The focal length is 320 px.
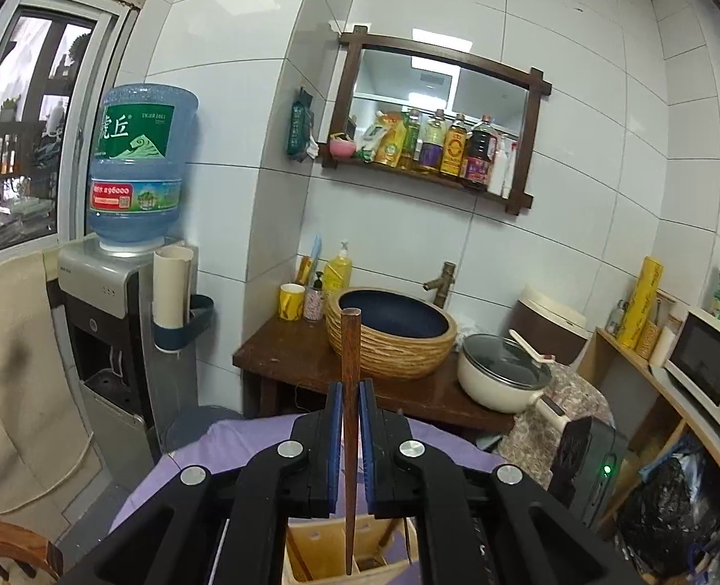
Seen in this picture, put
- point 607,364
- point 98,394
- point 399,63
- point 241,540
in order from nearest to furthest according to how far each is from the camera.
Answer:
point 241,540 → point 98,394 → point 399,63 → point 607,364

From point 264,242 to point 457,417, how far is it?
704mm

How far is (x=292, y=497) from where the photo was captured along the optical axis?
0.205ft

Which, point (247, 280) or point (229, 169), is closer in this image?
point (229, 169)

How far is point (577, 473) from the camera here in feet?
0.365

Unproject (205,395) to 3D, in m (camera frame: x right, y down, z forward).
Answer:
(-0.521, 0.345, 0.933)

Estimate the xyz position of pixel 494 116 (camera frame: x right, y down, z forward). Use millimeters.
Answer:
(481, -633, 926)

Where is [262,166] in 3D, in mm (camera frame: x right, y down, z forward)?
(-238, -311, 706)

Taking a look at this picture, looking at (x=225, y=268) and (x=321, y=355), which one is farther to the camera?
(x=321, y=355)

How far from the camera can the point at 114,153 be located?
0.476 m

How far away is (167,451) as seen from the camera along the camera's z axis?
0.713 meters

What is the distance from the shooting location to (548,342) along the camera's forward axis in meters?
0.872

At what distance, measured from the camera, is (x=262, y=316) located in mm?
958

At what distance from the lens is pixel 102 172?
0.487 meters

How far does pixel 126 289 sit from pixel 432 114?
1.018 m

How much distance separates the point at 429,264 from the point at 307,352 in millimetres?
537

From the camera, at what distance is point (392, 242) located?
3.636 feet

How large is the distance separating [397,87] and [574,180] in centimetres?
73.8

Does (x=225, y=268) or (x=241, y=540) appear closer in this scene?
(x=241, y=540)

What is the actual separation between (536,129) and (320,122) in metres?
0.788

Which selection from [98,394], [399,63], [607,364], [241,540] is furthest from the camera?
[607,364]

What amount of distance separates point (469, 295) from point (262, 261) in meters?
0.735

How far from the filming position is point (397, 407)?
747mm
